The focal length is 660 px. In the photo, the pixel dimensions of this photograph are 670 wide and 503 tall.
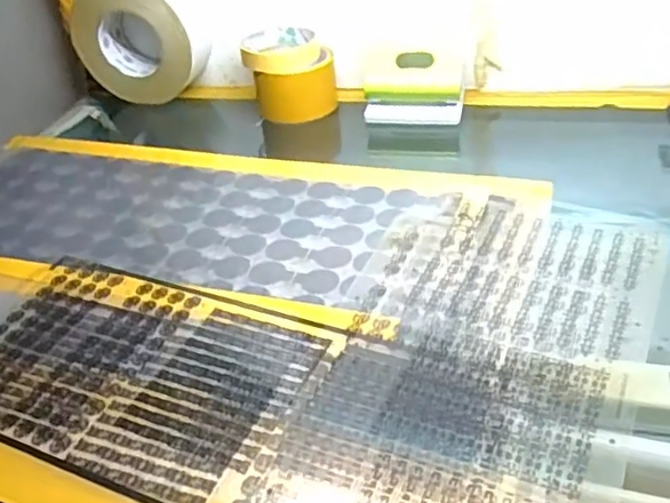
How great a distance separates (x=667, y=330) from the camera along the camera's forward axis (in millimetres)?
679

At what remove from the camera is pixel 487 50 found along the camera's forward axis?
72.0 centimetres

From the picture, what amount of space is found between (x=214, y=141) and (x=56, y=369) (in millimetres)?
468

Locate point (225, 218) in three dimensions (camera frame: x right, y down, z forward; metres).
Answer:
(-0.092, -0.028, 0.561)

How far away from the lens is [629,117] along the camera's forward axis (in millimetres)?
696

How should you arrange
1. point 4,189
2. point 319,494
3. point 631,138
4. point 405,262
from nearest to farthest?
point 319,494 < point 405,262 < point 4,189 < point 631,138

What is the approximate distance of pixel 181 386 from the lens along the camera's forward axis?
0.408 meters

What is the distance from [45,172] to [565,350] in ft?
1.696

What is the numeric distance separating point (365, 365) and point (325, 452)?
6.9 centimetres

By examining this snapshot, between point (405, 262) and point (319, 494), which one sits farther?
point (405, 262)

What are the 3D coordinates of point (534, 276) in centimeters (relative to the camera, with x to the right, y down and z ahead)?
(14.0, 1.7, 46.7)

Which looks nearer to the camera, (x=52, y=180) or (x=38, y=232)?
(x=38, y=232)

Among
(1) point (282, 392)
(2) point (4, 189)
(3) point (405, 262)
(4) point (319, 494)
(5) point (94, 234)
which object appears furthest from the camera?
(2) point (4, 189)

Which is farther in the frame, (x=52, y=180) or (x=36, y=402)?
(x=52, y=180)

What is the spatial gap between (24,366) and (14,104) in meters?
0.703

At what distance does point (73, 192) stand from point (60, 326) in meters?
0.201

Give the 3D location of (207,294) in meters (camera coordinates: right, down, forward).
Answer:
(-0.093, 0.031, 0.482)

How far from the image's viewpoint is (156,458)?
36.7cm

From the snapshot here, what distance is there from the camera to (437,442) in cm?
35.6

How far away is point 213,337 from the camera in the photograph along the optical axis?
445 millimetres

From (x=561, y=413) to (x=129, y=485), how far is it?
238 mm

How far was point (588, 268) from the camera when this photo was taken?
1.538 feet

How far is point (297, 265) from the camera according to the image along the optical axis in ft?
1.643
